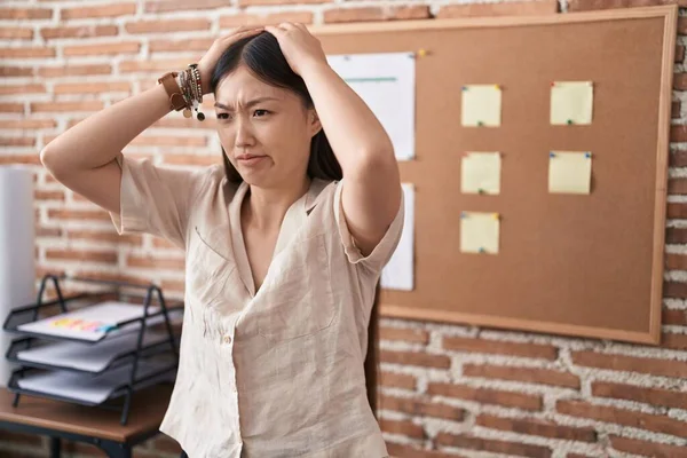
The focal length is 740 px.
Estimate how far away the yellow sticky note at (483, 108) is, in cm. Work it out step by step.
Edges: (481, 84), (481, 126)
True span ≈ 11.3 cm
Span in the image = 126 − 84 = 42 px
Distance = focal length × true span / span in the image = 740 × 11.3 / 42 = 199.1 cm
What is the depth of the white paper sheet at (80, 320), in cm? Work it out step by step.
Edges: (33, 333), (141, 304)
True span ≈ 31.2 cm
Span in the image = √((141 − 33)² + (333 − 304)²) = 112 px
Distance = focal length × true span / span in the image = 740 × 31.2 / 112 = 206.1 cm
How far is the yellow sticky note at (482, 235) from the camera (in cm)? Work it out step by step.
Edges: (479, 212), (479, 253)
True span ≈ 11.2 cm
Span in the image = 253 − 212 = 41 px
Distance = focal length × true span / span in the image = 740 × 11.2 / 41 = 202.1 cm
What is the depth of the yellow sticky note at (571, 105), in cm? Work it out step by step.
Edges: (571, 81), (571, 124)
True span ≈ 11.0 cm
Span in the image = 124 − 81 = 43 px
Distance = focal length × true span / span in the image = 740 × 11.0 / 43 = 189.3 cm
